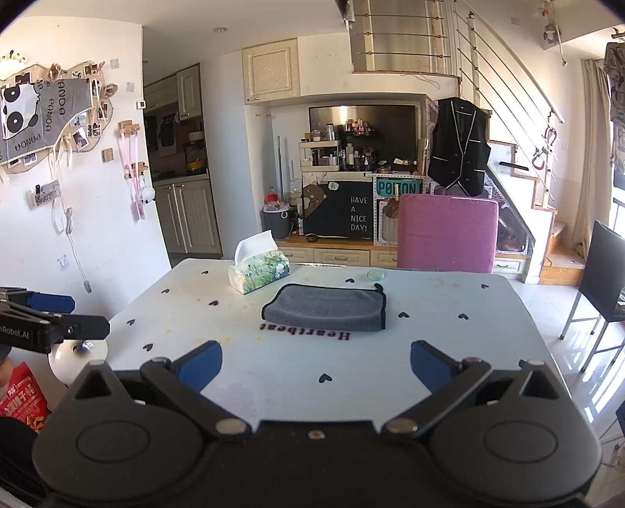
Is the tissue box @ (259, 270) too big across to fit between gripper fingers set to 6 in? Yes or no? no
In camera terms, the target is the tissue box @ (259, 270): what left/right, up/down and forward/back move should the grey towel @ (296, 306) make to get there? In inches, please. left 4.5; up 3.6; forward 3.6
